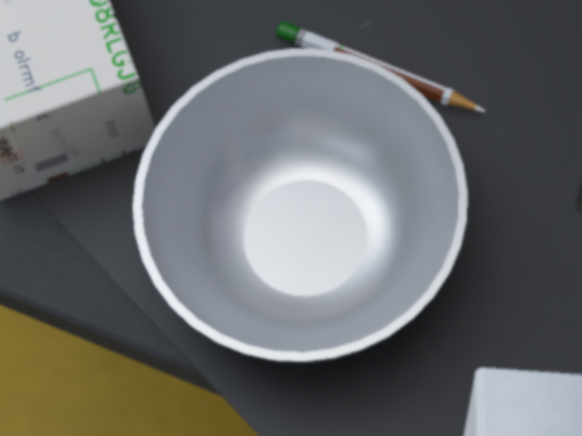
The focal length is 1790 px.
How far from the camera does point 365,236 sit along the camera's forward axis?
2.432 feet

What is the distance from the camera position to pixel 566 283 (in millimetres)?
733

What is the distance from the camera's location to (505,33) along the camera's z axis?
77.4 cm

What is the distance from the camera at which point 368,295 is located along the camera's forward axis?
729mm

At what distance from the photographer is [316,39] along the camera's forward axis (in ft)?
2.53

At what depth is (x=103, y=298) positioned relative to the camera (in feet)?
2.45

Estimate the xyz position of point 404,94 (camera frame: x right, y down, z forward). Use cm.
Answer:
(4.6, -5.0, 71.8)

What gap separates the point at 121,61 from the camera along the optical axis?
70.7 cm

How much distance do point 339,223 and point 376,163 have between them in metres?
0.03

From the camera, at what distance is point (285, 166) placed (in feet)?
2.47

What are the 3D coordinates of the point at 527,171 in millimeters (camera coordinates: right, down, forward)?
(99, -20, 751)

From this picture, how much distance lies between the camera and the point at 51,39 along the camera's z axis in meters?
0.71

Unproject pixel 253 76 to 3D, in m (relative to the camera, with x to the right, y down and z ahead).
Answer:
(-0.015, -0.058, 0.731)
